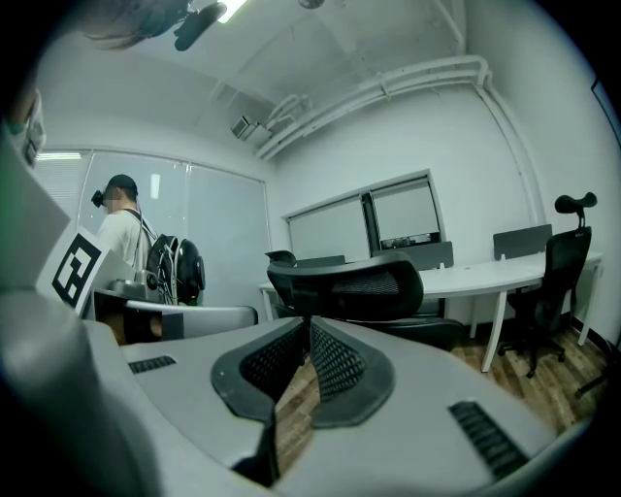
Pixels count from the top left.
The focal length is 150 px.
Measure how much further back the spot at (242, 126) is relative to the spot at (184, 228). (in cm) 40
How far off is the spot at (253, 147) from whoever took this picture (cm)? 209
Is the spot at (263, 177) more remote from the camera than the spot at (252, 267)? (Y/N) Y.
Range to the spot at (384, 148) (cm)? 139
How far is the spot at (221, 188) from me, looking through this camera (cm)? 168
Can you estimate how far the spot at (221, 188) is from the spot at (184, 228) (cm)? 70
